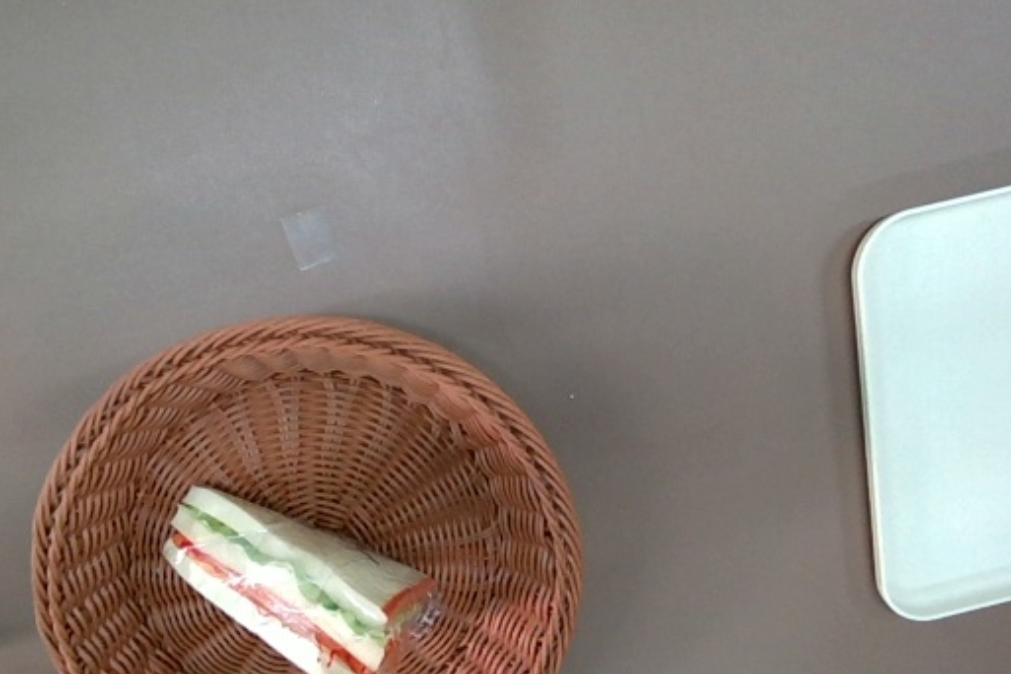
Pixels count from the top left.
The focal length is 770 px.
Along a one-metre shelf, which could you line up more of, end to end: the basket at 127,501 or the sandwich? the sandwich
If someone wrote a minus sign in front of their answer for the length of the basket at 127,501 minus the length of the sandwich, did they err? yes
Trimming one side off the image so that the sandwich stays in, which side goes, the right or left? right
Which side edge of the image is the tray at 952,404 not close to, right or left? left
